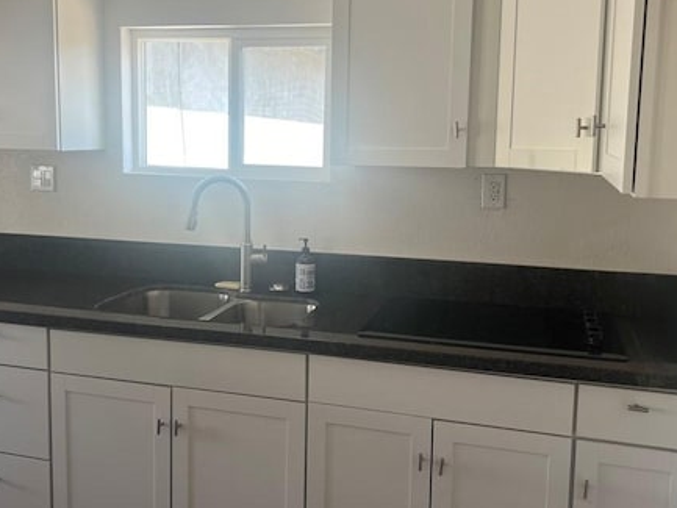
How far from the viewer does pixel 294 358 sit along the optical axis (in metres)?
2.06

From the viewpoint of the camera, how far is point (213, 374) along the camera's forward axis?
212 cm

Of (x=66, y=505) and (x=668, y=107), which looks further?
(x=66, y=505)

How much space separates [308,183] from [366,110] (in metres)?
0.48

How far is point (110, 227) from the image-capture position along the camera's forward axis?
2.81 m

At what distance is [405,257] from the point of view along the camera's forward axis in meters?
2.53

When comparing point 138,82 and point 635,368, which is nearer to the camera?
point 635,368

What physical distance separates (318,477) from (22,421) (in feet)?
3.30

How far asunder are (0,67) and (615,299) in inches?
88.7

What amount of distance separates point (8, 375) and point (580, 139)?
6.17ft

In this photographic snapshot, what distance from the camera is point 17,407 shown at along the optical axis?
2.32 meters

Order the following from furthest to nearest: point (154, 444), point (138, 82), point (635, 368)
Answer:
1. point (138, 82)
2. point (154, 444)
3. point (635, 368)

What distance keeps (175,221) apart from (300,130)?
1.96ft

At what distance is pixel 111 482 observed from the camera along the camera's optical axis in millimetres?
2283

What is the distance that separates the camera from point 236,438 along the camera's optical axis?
7.04 ft

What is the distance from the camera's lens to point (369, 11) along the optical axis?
2.15 metres

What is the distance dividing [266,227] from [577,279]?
1087 millimetres

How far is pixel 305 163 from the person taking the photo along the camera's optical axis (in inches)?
105

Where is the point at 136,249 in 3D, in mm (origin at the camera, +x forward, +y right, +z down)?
(2776, -792, -18)

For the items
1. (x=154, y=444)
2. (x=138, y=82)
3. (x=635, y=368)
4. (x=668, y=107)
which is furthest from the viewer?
(x=138, y=82)

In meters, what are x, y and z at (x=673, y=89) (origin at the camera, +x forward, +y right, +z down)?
(1.34, 0.61, -0.30)

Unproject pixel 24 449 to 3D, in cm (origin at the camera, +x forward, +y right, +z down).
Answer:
(234, -104, 64)

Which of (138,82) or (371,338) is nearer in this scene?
(371,338)
